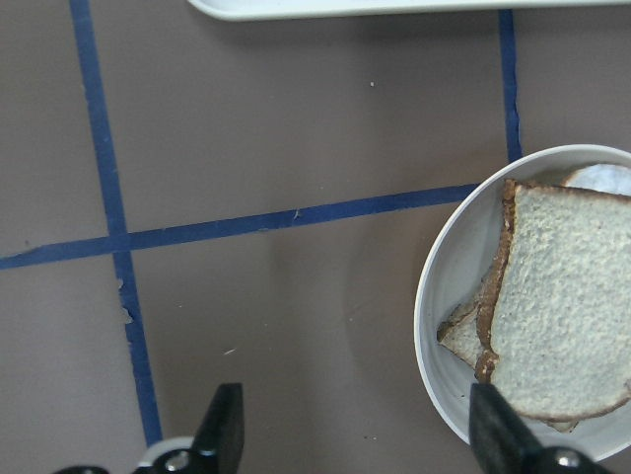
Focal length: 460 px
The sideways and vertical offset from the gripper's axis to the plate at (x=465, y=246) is 78 millimetres right and 39 millimetres up.
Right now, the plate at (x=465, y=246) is 155 millimetres from the gripper tips.
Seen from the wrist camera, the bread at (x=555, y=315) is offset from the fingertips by 120 millimetres right.
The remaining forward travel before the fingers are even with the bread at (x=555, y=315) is 98 millimetres.
